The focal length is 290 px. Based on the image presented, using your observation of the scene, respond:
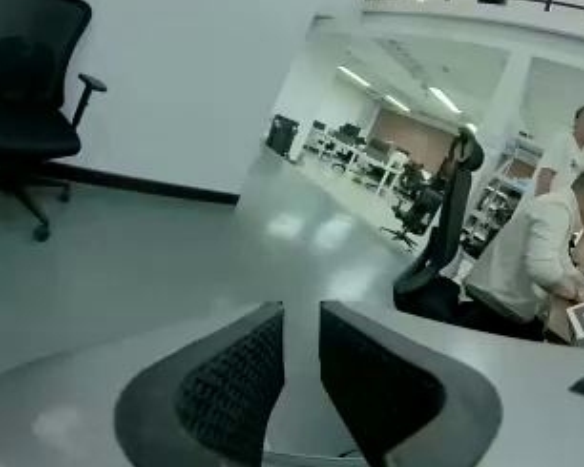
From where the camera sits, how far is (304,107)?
4494 mm

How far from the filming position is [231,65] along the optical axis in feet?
5.237

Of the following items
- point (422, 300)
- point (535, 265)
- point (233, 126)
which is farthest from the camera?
point (233, 126)

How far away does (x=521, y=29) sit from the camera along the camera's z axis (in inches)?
70.84

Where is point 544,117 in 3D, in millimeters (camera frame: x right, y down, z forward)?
(3337, -1338, 2830)

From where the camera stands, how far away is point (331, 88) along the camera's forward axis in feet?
14.992

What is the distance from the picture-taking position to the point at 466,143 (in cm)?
103.7

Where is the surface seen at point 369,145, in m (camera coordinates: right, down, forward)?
(1.425, -1.569, 4.977)

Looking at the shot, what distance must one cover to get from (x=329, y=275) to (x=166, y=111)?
1.518 m

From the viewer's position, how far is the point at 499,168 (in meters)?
2.350

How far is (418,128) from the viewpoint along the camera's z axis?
4750 mm

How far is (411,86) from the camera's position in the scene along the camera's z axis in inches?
172.38

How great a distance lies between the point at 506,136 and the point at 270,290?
92.69 inches

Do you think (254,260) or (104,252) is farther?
(254,260)

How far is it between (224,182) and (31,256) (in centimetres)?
137.0

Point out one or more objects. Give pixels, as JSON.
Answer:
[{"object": "office chair", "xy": [21, 88]}]

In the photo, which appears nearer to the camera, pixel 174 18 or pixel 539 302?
pixel 539 302

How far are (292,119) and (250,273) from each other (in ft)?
11.746
